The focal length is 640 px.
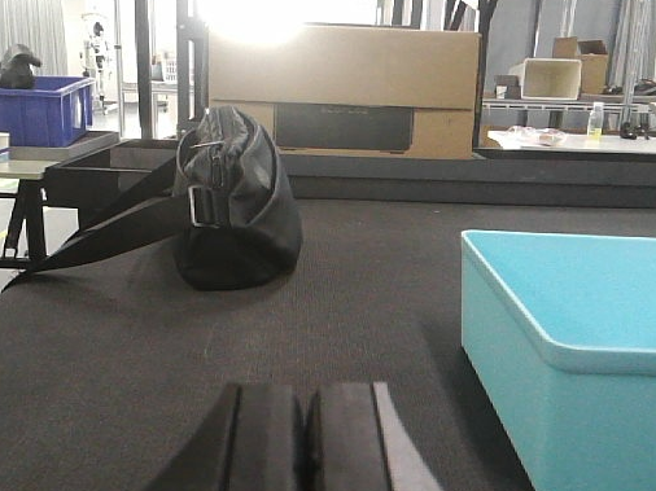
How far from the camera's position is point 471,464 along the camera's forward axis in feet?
1.304

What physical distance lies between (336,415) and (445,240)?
777 millimetres

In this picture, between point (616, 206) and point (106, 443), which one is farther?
point (616, 206)

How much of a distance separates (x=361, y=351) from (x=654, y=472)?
9.21 inches

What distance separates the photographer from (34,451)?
1.264 feet

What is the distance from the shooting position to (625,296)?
0.546 m

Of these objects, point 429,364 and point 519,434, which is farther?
point 429,364

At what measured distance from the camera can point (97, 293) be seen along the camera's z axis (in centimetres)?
63.1

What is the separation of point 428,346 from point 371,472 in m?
0.476

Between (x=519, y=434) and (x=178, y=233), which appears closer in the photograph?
(x=519, y=434)

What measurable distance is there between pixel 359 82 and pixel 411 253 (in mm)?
457

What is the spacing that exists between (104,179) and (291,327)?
0.558 m

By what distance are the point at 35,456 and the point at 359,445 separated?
352mm

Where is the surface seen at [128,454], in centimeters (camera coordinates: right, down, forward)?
(-12.1, 12.7, 38.9)

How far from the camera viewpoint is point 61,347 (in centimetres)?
51.7

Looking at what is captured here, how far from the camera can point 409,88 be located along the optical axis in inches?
45.64

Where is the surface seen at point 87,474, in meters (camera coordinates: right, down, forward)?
(-0.139, 0.133, 0.367)

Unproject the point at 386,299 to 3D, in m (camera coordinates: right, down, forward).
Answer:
(0.060, 0.055, 0.652)

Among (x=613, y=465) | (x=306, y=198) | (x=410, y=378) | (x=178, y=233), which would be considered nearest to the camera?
(x=613, y=465)

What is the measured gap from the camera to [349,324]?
0.587 m

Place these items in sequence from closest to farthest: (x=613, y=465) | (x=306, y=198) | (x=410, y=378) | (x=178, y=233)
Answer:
1. (x=613, y=465)
2. (x=410, y=378)
3. (x=178, y=233)
4. (x=306, y=198)

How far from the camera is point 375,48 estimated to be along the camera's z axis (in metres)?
1.141

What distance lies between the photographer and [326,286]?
67.7 centimetres
